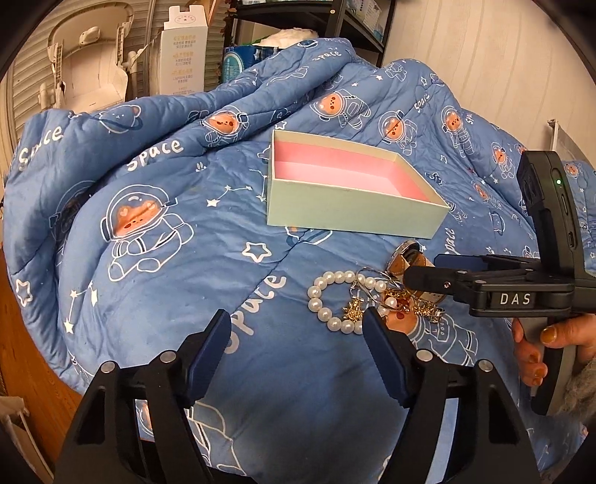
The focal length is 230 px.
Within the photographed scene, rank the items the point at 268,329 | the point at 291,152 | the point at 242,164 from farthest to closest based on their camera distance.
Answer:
the point at 291,152
the point at 242,164
the point at 268,329

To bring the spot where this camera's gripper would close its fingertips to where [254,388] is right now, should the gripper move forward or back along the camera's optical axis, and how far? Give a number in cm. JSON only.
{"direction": "back", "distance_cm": 2.4}

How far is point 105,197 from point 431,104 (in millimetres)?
619

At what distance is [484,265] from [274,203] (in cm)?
20.3

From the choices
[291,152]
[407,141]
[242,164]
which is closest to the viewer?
[242,164]

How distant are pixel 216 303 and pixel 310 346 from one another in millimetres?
66

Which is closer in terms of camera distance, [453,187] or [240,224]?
[240,224]

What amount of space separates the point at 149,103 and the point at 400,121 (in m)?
0.448

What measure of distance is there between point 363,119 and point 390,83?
0.109 metres

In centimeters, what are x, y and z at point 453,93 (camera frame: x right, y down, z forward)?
(91.9, -92.8, 86.2)

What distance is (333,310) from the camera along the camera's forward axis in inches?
6.15

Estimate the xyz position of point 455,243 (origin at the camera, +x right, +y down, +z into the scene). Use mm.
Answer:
(211, -10, 252)

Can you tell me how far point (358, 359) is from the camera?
0.131 meters

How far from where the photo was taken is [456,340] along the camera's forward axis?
0.147 metres

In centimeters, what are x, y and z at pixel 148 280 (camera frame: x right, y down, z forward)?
(-10.4, 2.1, 13.4)

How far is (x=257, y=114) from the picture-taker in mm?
308

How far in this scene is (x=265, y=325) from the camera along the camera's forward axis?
0.448 feet

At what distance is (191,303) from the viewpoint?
13.4cm

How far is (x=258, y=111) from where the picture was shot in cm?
30.6

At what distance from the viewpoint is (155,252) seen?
0.490 ft

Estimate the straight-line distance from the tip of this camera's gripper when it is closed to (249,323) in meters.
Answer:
0.032

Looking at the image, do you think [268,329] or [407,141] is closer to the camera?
[268,329]

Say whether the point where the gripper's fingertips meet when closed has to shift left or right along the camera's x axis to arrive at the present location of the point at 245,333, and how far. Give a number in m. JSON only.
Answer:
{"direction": "left", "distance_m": 0.031}

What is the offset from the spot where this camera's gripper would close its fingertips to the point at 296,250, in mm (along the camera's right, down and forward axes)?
(-1, -35, 64)

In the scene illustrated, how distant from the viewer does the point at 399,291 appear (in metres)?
0.176

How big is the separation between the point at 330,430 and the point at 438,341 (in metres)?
0.112

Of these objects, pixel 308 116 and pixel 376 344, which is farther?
pixel 308 116
